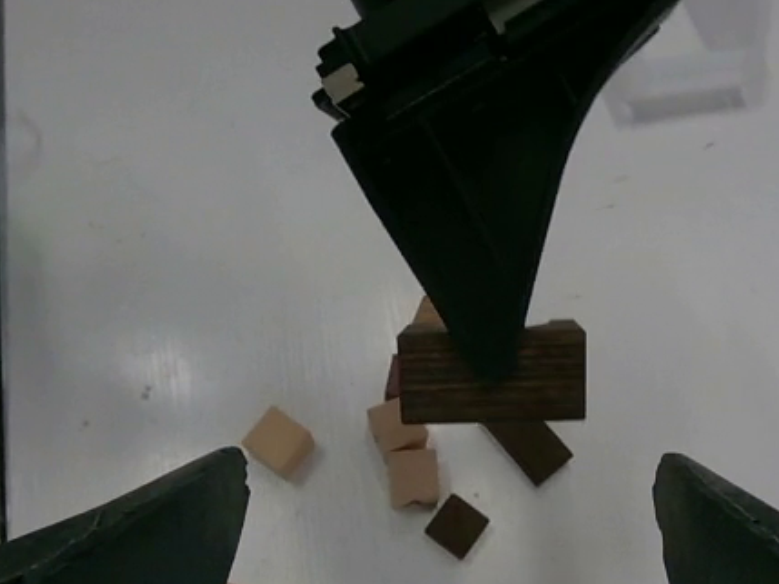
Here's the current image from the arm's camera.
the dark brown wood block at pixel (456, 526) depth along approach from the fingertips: 13.0 cm
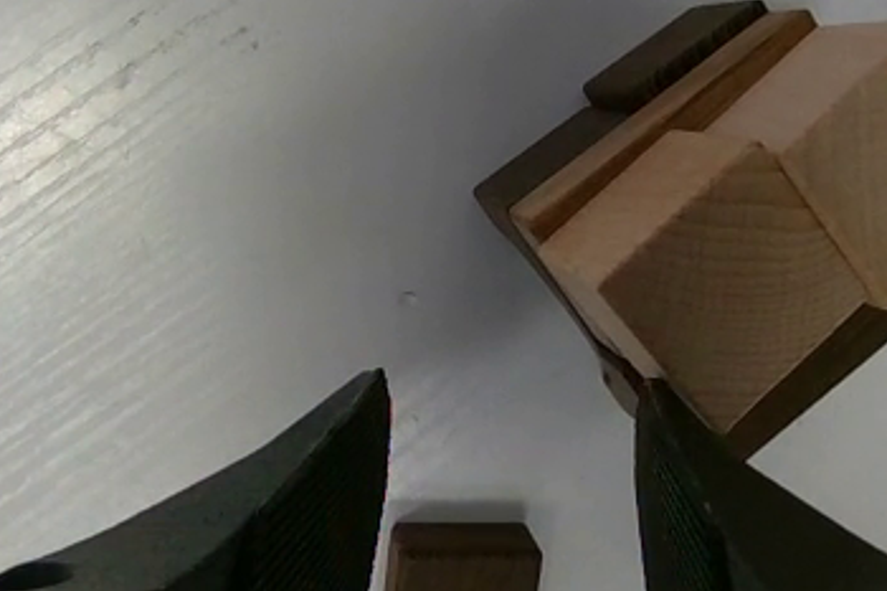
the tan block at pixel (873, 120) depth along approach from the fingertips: 2.1 cm
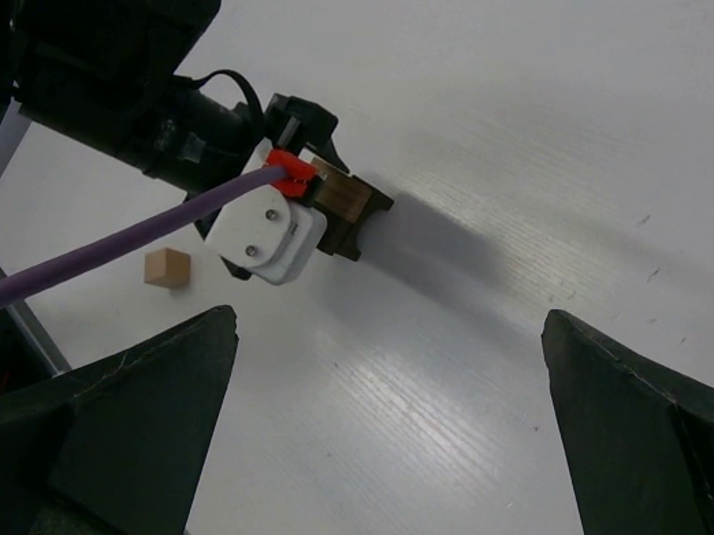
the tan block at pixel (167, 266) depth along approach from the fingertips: 23.4 cm
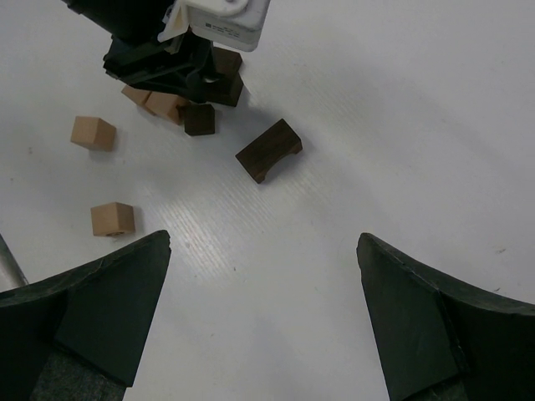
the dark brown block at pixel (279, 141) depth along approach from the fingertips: 16.2 cm
